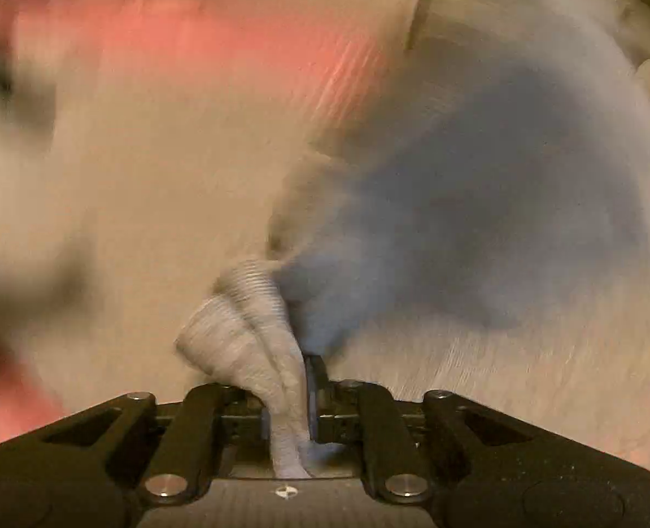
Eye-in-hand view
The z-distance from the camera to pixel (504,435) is 3 inches.
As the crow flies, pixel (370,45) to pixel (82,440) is 22 inches.
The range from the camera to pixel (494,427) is 3 inches.
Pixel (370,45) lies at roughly 19 inches from the camera.
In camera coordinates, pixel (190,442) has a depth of 3 inches.
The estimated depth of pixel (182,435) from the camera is 3 inches.
